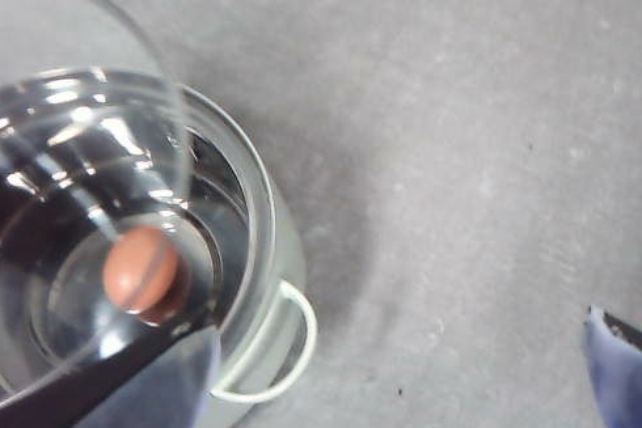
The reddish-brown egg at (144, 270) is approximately 4 cm in width.
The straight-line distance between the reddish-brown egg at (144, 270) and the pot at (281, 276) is 11 cm.
